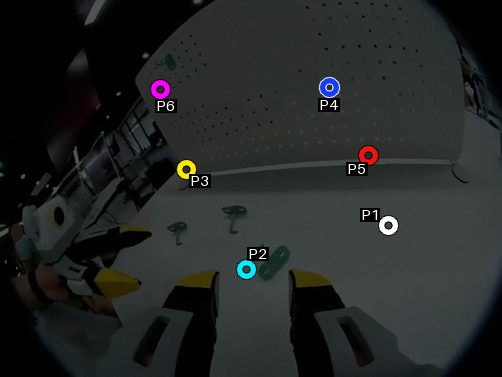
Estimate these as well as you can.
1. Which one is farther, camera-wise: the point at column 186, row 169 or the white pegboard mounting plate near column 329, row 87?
point at column 186, row 169
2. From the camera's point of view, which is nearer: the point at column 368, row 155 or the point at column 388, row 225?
point at column 388, row 225
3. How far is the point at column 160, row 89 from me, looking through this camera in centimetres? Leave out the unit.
30
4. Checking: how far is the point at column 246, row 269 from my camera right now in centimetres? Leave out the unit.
19
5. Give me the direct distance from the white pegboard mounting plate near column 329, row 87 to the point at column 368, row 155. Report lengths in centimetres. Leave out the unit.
14
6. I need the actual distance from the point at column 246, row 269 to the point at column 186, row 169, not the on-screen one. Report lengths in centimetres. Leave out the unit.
39
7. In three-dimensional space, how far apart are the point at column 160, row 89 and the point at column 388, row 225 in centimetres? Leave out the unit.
51
